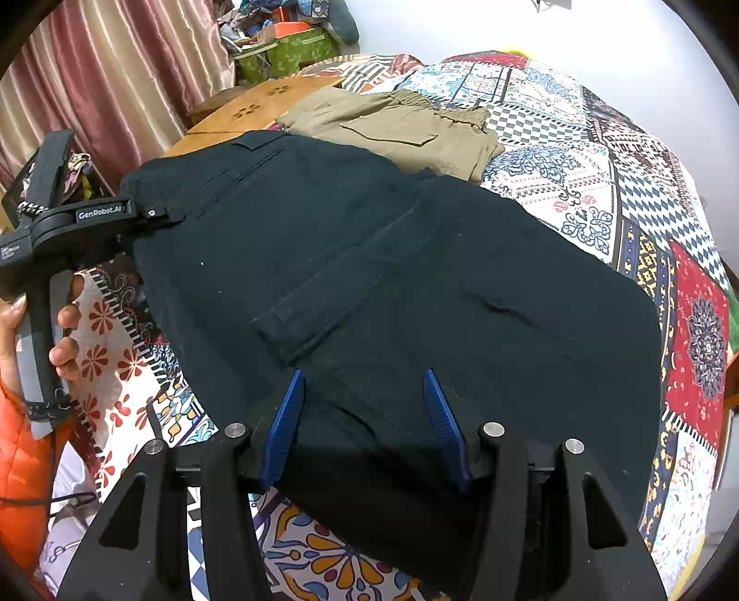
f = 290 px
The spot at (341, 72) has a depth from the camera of 0.701 meters.
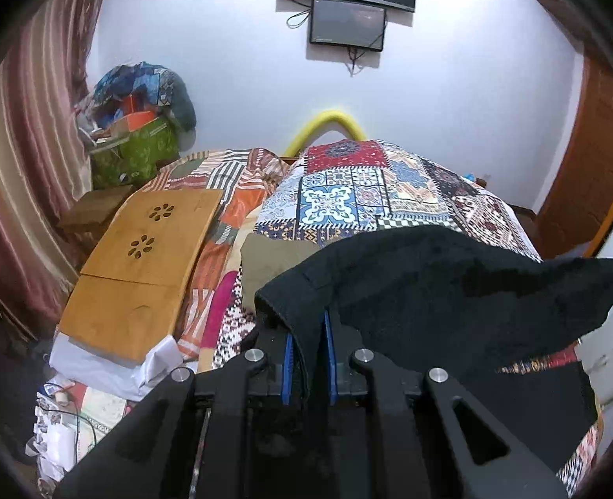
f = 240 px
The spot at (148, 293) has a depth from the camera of 0.403 meters.
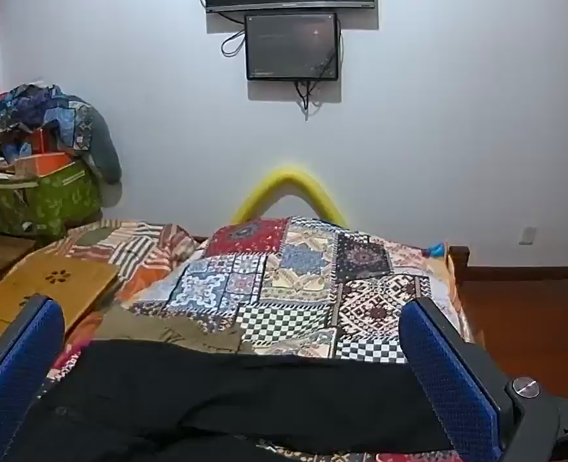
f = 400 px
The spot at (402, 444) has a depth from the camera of 0.521 meters.
